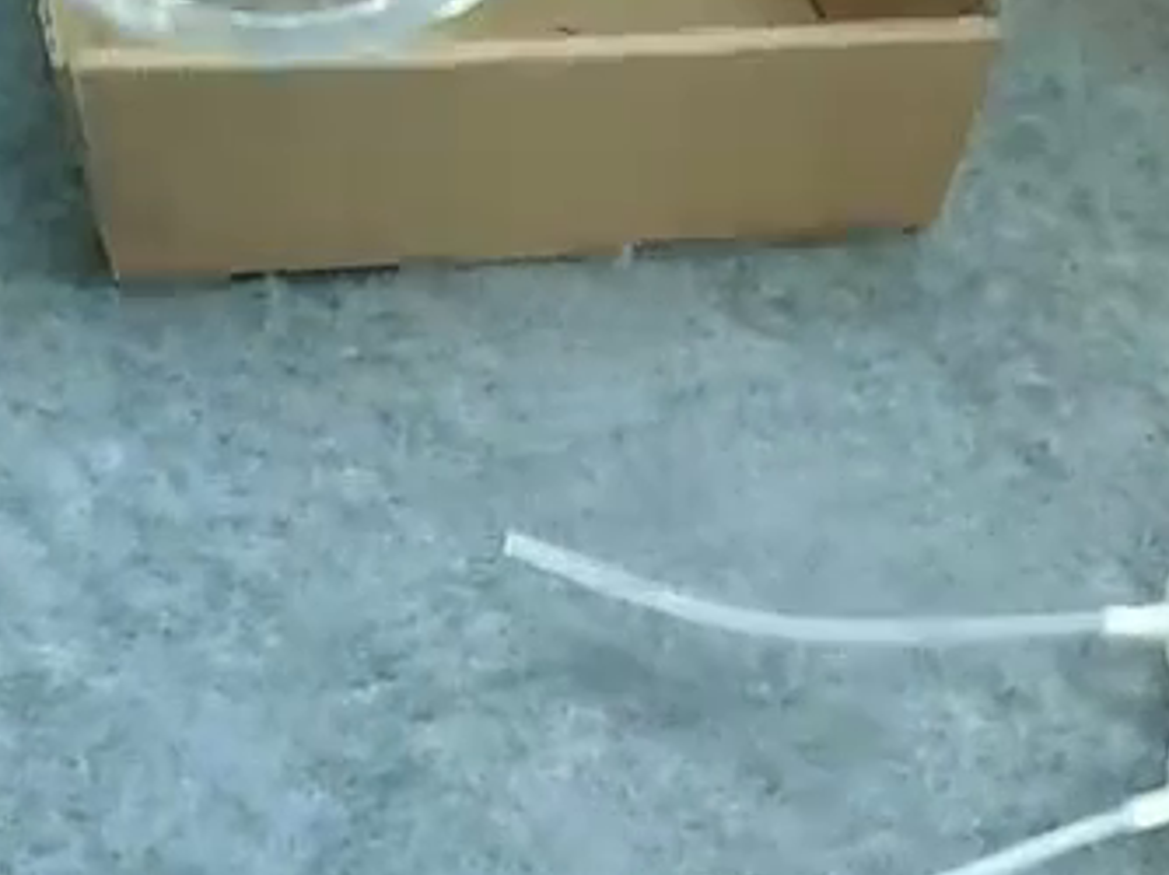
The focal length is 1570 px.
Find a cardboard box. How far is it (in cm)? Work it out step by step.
Location: (768, 71)
Edges: (56, 73), (992, 7)
Apparent size = √((992 − 56)² + (73 − 7)²) = 938 px
Actual size ≈ 15.4 cm
Depth = focal length × actual size ÷ apparent size = 1570 × 15.4 ÷ 938 = 25.8 cm
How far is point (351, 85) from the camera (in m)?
0.24
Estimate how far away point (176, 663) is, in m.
0.22
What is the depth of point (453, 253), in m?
0.27
